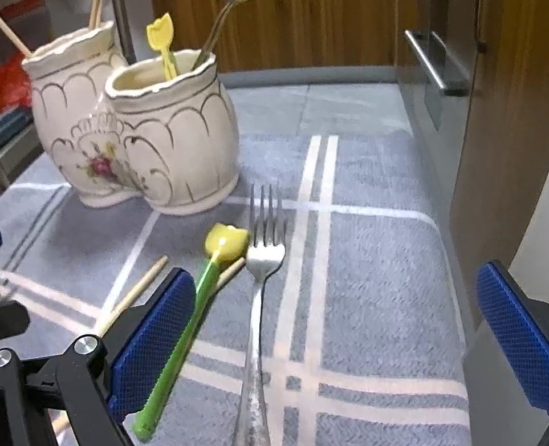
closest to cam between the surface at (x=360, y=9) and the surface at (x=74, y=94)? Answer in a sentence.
The surface at (x=74, y=94) is nearer the lens.
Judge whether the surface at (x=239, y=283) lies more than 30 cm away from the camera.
No
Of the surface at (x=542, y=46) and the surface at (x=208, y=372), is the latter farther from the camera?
No
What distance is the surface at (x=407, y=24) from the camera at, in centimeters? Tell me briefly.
About 107.9 cm.
